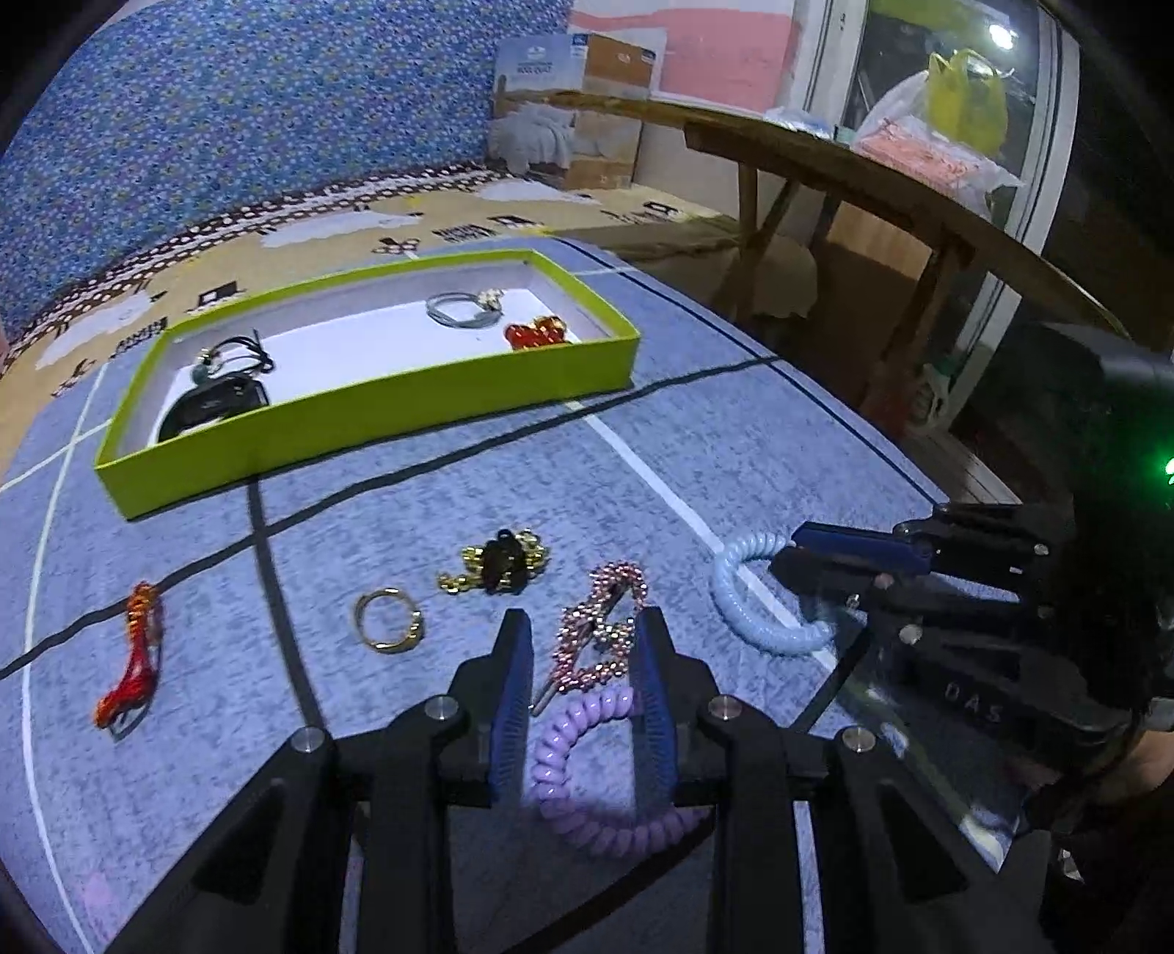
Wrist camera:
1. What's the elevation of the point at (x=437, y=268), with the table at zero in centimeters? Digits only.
2.3
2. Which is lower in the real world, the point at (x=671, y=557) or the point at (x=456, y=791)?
point at (x=671, y=557)
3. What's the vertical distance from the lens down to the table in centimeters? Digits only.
13.0
